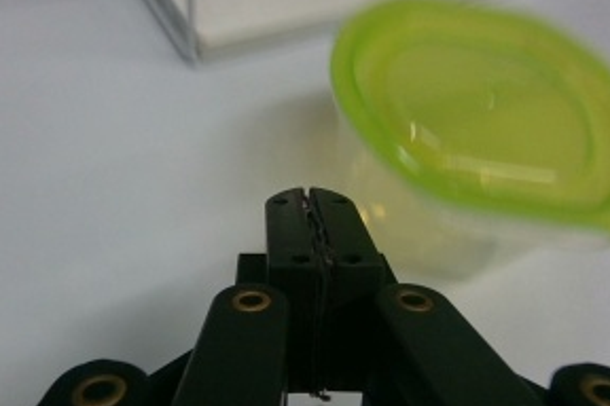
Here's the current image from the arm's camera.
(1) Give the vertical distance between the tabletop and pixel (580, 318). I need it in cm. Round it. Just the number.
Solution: 0
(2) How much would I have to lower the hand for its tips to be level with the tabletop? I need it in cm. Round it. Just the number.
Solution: 5
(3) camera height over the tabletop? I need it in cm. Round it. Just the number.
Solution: 15
